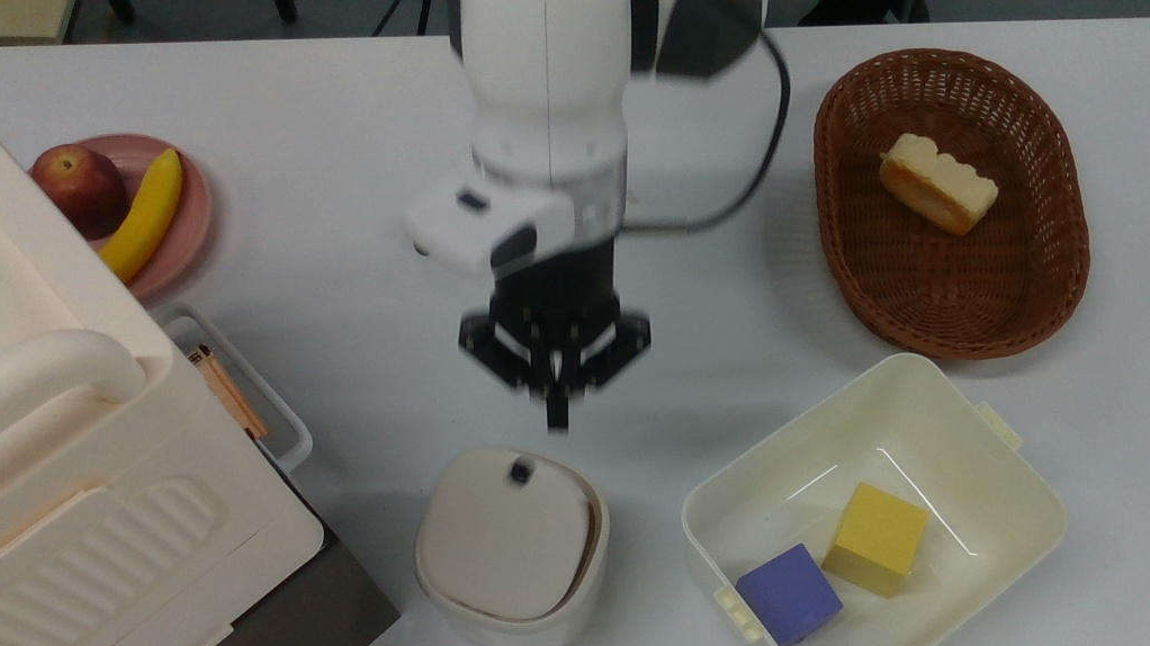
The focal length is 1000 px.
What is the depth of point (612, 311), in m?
0.636
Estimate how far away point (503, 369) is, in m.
0.664
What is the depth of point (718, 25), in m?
0.561
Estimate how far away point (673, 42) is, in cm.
57.1
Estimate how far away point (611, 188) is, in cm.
55.2
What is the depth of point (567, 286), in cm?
58.8
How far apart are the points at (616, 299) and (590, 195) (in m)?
0.115
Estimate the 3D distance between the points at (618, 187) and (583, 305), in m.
0.079
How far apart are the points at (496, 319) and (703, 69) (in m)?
0.199
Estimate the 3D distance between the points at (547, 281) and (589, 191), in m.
0.067
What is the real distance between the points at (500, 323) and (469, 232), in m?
0.121
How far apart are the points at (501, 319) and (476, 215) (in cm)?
11.7
